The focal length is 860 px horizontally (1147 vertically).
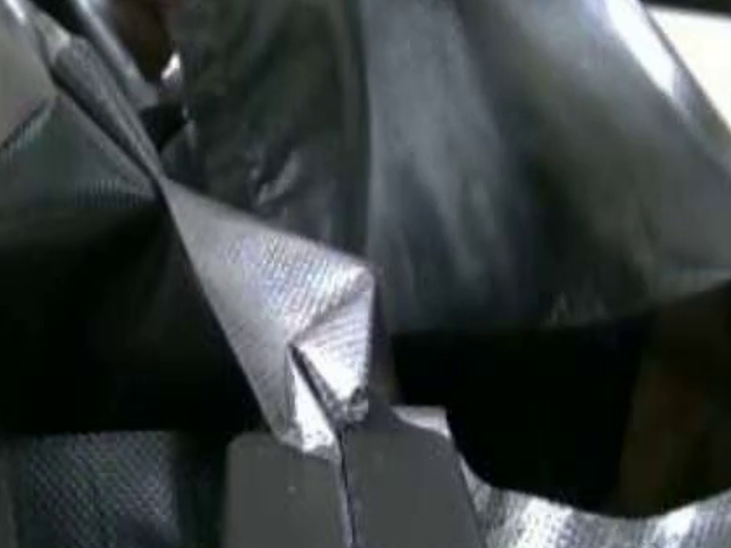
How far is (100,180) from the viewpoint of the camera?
0.158 m

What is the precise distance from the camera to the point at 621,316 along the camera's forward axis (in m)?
0.172

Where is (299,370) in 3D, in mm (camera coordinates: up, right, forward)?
(-12, -11, 140)

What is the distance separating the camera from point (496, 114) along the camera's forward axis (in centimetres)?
18.6

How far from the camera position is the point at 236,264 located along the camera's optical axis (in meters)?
0.150

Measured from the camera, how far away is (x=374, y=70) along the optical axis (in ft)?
0.621

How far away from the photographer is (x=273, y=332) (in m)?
0.143

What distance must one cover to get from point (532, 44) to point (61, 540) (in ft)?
0.401

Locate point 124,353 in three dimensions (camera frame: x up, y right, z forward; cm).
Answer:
(-1.1, -4.6, 15.8)

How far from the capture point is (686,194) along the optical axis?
179mm

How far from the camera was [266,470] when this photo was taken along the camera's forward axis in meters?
0.127

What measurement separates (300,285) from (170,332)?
0.083 ft

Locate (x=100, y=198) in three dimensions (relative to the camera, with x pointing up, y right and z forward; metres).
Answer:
(0.011, -0.050, 0.157)

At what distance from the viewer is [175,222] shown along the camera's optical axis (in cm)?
15.4
